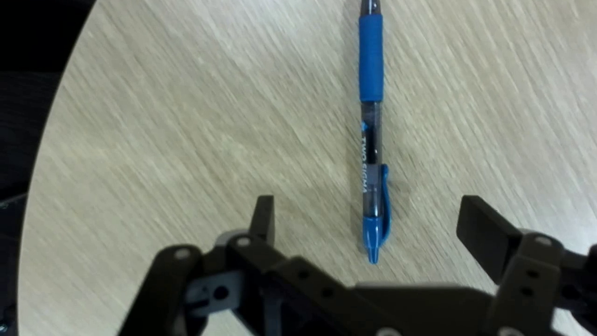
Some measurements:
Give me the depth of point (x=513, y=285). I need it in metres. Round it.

about 0.09 m

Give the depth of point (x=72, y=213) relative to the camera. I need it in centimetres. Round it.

about 19 cm

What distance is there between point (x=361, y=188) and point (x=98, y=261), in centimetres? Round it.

about 16 cm

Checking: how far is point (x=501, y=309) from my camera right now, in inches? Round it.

about 3 in

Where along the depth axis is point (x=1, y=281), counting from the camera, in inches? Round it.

about 39 in

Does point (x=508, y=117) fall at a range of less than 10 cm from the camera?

no

